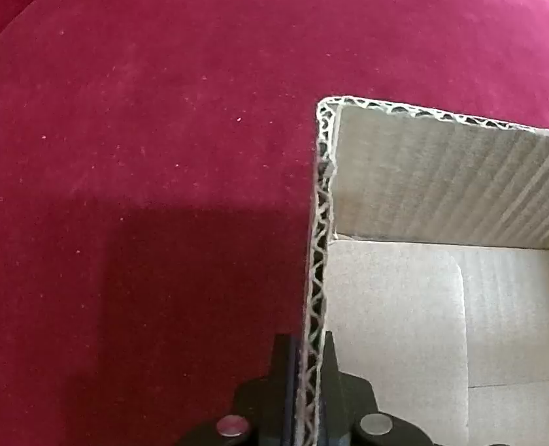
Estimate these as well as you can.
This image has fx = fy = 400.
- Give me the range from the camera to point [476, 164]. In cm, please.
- Estimated at 11.0 centimeters.
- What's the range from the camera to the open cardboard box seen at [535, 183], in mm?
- About 111 millimeters.
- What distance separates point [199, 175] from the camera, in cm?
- That's 16.8 centimeters.
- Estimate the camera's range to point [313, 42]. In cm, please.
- That's 21.0 centimeters.
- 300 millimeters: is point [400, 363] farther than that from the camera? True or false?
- false
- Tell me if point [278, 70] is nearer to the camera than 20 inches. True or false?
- true
